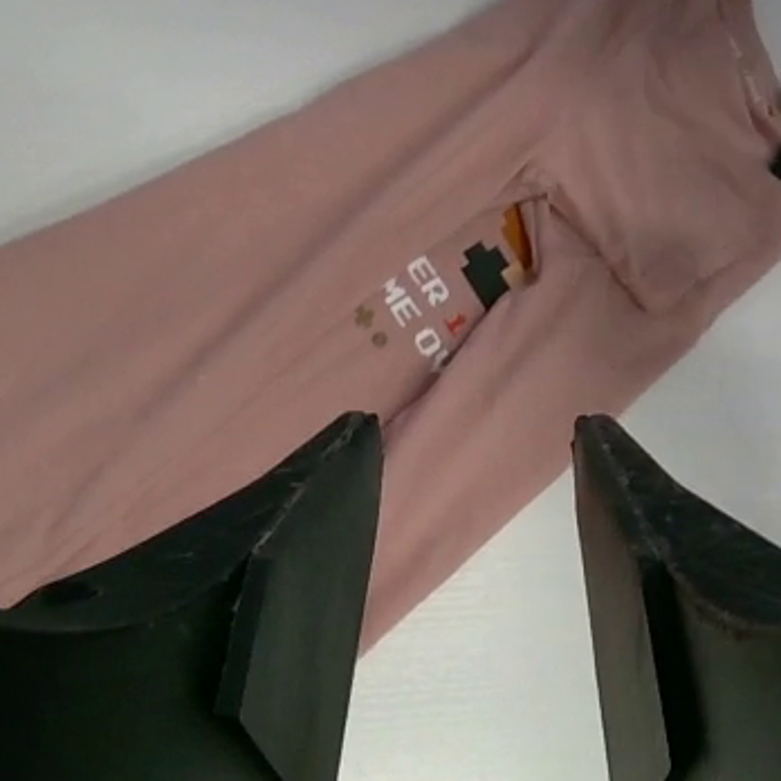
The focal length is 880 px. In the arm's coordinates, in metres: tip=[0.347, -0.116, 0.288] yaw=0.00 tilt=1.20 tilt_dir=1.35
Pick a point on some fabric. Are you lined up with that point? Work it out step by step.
Fabric: at (37, 409)
Going straight down, the gripper lands at: (185, 509)
Error right in the picture ≈ -0.063 m
Error up in the picture ≈ 0.039 m
Picture right, in the arm's axes = (cos(yaw), sin(yaw)) = (cos(0.00), sin(0.00)) = (1.000, 0.000)
Picture up, in the arm's axes = (-sin(yaw), cos(yaw)) = (0.000, 1.000)
Move = error right × picture right + error up × picture up = -0.063 × (1.000, 0.000) + 0.039 × (0.000, 1.000) = (-0.063, 0.039) m
New position = tip + move = (0.347, -0.116) + (-0.063, 0.039) = (0.284, -0.077) m
Distance to move = √((-0.063)² + 0.039²) = 0.074 m
Lined up (within 0.02 m)? 0.074 ≥ 0.02, so no
